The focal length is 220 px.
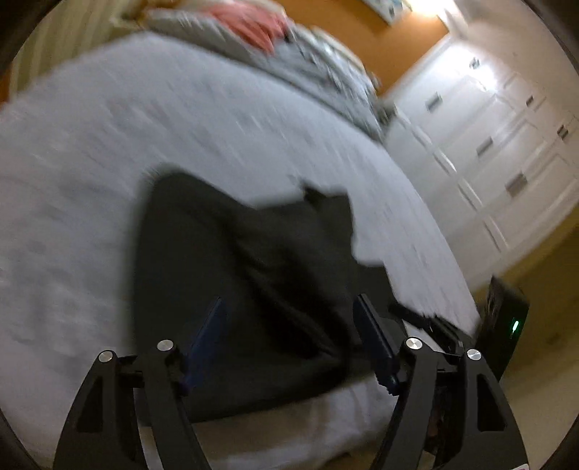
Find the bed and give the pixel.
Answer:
(108, 144)

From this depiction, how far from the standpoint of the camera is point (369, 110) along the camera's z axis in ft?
4.351

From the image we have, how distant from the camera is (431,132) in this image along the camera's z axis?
1.593 m

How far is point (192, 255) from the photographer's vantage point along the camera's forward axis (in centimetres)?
18.2

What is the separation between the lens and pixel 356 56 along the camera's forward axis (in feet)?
4.902

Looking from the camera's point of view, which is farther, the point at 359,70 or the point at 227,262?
the point at 359,70

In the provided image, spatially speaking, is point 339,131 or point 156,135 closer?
point 156,135

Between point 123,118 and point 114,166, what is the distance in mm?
114

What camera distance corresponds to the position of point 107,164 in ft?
0.563

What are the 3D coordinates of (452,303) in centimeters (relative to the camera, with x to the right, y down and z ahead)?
(49.6, 18.6, 54.3)

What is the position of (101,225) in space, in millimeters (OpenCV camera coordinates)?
(-165, -15, 143)

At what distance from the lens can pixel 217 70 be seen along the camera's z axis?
550 mm

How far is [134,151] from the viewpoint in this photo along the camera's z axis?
0.204 metres

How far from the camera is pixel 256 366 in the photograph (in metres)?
0.158

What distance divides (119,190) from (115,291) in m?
0.104

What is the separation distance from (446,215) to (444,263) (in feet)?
3.471

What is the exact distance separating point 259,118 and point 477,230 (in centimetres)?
166.1

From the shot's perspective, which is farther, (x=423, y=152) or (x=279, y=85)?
(x=423, y=152)
